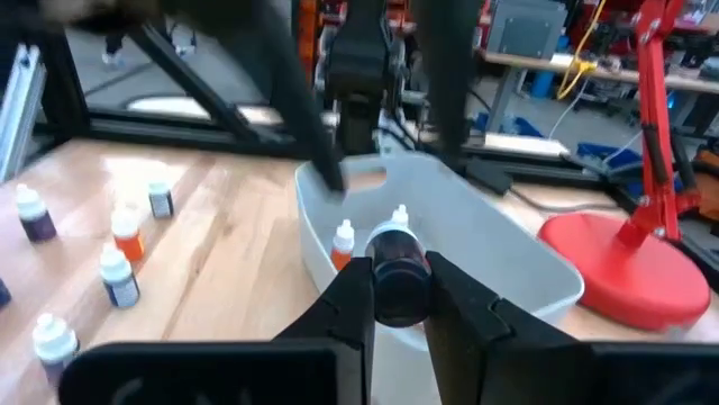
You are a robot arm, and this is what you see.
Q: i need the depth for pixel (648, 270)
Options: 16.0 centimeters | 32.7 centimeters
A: 32.7 centimeters
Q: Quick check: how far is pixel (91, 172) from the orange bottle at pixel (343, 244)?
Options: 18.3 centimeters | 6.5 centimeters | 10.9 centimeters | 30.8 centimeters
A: 30.8 centimeters
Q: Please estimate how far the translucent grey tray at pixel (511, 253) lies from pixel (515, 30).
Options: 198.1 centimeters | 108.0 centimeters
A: 198.1 centimeters
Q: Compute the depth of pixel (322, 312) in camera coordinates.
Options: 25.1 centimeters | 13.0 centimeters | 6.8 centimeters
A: 6.8 centimeters
